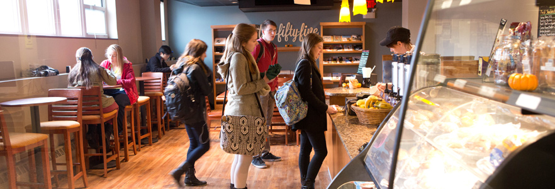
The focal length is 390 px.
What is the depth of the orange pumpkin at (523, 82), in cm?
90.8
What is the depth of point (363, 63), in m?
5.258
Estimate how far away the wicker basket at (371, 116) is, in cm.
254.1
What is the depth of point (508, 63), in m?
1.095
